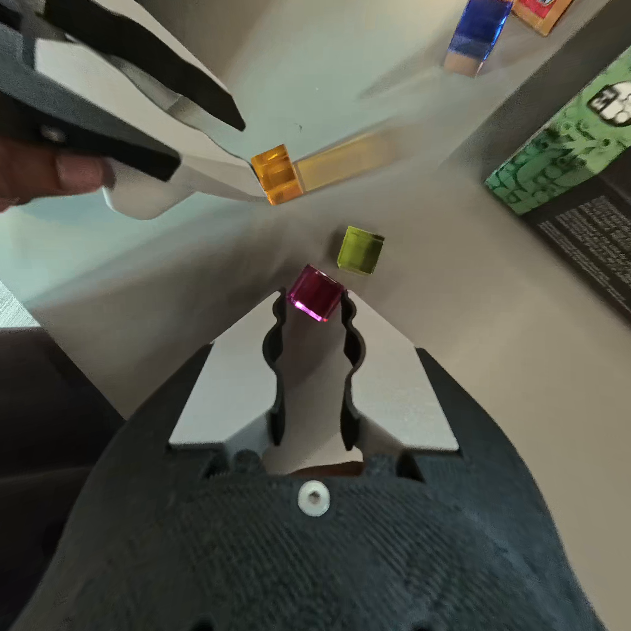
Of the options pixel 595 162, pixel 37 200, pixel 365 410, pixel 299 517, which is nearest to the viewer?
pixel 299 517

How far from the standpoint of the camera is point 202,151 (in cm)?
11.3

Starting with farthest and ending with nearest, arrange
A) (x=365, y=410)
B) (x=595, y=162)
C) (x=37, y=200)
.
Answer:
(x=37, y=200), (x=595, y=162), (x=365, y=410)

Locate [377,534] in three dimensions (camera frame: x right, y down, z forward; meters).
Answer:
(0.011, 0.037, 0.045)

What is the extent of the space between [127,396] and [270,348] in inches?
7.67

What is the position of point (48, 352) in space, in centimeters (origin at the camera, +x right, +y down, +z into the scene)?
(-23.5, 3.2, 23.3)

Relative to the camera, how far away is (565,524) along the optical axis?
0.594ft

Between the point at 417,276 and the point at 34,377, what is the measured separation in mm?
314

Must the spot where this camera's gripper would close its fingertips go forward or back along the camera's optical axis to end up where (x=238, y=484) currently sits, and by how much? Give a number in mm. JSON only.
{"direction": "back", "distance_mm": 101}

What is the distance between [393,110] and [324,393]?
208mm

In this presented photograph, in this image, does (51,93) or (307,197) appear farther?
(307,197)

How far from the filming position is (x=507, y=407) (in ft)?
0.60

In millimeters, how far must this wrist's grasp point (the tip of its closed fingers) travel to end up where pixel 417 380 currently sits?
86

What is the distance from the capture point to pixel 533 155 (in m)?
0.14

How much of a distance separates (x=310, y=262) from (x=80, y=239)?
0.19 meters

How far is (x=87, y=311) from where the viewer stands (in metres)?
0.22

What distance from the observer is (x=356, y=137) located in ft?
0.62

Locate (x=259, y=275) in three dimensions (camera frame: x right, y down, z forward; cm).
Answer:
(-4.3, -3.1, 20.3)

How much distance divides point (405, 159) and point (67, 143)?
18.3 cm

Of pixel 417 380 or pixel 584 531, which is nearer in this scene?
pixel 417 380

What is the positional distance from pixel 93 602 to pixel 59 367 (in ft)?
0.87

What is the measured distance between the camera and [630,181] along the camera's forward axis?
0.385 ft

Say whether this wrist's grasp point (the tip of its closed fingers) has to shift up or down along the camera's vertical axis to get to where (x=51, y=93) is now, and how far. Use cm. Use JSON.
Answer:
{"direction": "up", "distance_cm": 4.7}

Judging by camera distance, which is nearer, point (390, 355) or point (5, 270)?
point (390, 355)

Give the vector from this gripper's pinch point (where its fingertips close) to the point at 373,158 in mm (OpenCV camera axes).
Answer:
(41, -97, 35)

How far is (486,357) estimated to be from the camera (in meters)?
0.18

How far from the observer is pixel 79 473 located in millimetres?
197
